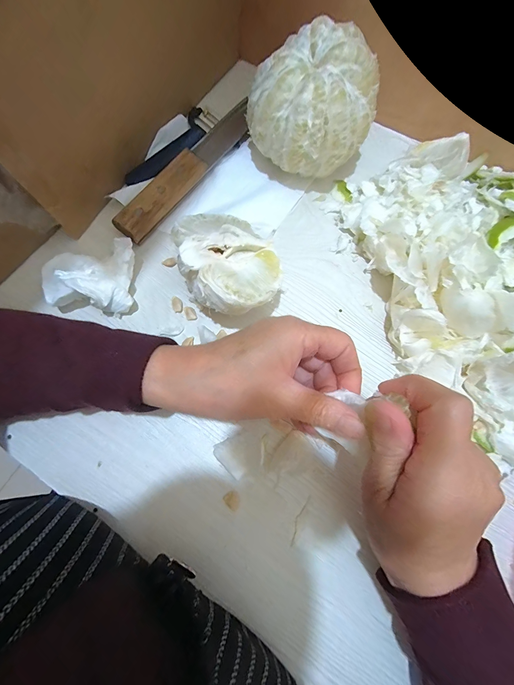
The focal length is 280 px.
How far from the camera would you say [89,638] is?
0.151 meters

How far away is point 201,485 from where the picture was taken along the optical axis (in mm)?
231

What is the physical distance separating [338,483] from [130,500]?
0.169 meters

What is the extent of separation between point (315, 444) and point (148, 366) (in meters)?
0.150

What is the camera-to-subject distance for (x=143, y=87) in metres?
0.276

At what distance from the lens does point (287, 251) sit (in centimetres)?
28.3

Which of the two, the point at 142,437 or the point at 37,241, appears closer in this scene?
the point at 142,437

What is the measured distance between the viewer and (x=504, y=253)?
0.241 m

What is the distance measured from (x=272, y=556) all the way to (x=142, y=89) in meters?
0.433

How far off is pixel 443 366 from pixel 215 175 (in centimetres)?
28.7

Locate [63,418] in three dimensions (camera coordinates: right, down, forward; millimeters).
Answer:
(-166, 65, 242)

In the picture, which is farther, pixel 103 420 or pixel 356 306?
pixel 356 306

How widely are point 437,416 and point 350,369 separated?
63mm

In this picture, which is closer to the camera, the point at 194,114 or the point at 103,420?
the point at 103,420

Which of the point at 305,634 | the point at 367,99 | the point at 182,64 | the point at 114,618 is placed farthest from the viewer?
the point at 182,64

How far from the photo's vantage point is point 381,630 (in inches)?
8.24

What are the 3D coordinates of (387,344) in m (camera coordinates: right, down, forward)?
(0.120, 0.002, 0.261)

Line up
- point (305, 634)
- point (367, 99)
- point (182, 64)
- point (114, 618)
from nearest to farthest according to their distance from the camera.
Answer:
point (114, 618)
point (305, 634)
point (367, 99)
point (182, 64)

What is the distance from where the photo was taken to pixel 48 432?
239mm

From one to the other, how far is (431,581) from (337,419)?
9.3 cm

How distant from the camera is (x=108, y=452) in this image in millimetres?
235

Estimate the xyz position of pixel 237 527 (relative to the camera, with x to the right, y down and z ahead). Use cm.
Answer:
(-1.5, 14.5, 22.1)

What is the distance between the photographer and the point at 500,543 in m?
0.224
